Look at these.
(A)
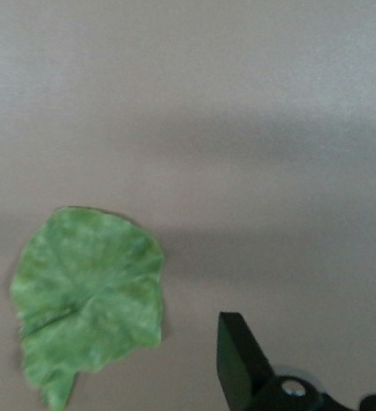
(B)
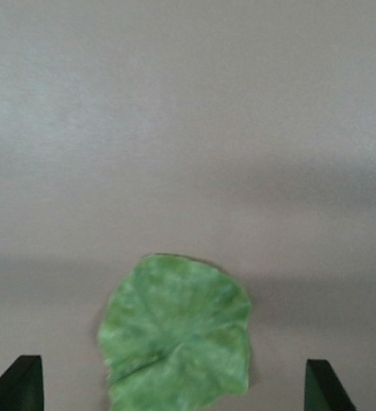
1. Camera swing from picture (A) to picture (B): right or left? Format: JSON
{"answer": "left"}
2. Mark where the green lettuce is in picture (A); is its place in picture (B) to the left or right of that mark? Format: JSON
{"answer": "right"}
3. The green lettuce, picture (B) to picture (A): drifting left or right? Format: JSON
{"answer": "left"}
